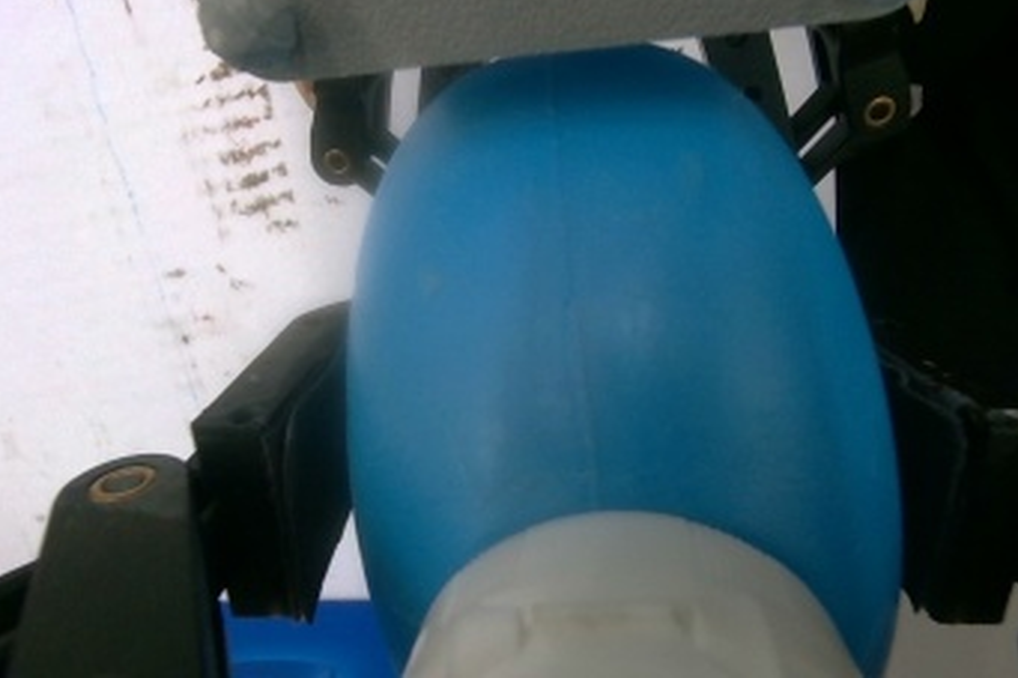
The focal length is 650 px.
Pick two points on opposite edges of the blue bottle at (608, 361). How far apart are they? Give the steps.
Actual span ≈ 5.6 cm
Edge pixels: (347, 361), (876, 361)
Span in the image = 876 − 347 = 529 px
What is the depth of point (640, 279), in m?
0.063
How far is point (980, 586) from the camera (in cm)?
7.5
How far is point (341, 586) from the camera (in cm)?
33.9
